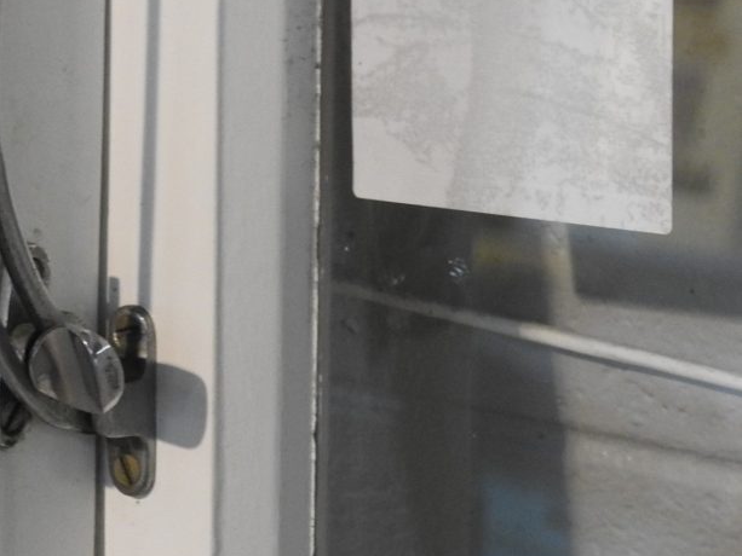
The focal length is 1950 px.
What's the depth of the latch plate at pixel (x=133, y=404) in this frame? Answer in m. 0.544 m
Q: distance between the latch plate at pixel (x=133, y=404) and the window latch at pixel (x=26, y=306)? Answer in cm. 5.2 cm
